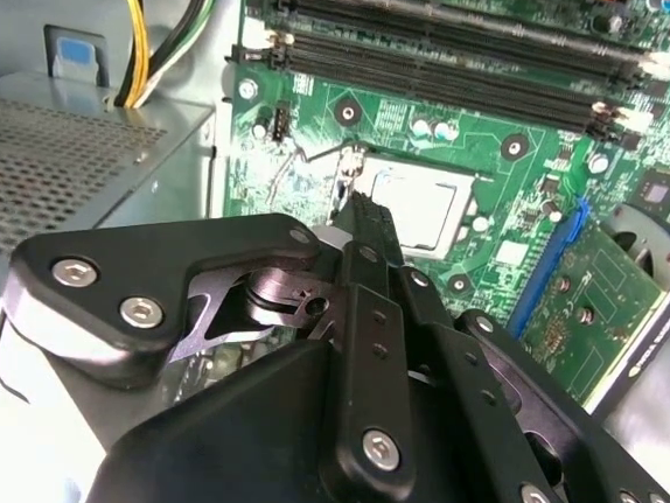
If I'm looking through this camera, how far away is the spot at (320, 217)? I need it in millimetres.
227 millimetres, roughly.

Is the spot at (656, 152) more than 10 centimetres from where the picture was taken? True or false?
True

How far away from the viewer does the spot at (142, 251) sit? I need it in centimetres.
The camera is 8 centimetres from the spot at (142, 251).

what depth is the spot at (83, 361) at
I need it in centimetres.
Approximately 7 centimetres.

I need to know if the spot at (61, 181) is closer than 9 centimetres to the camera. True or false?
False

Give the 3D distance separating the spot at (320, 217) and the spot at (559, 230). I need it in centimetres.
It comes to 11 centimetres.

